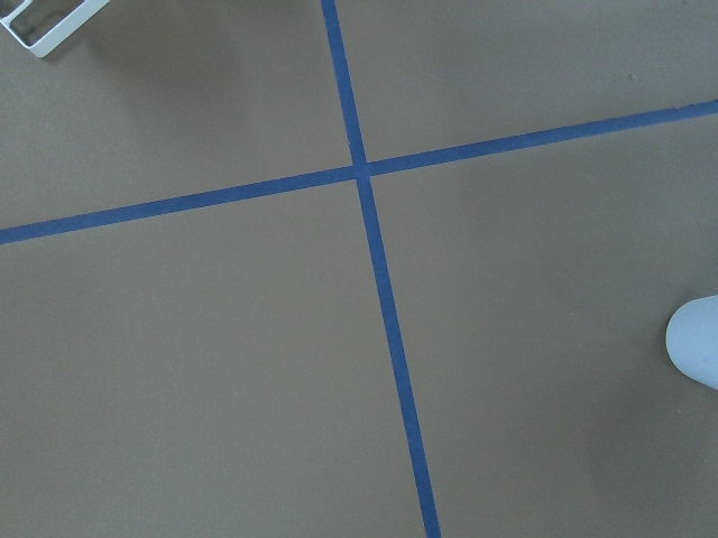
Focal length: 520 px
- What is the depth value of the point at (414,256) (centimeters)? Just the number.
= 36.5
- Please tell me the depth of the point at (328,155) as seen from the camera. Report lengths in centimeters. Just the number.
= 36.6
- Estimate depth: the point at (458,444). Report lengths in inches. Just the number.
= 14.2
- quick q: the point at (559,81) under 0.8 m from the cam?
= yes
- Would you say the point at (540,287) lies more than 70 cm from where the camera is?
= no
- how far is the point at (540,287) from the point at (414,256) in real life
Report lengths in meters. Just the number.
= 0.091
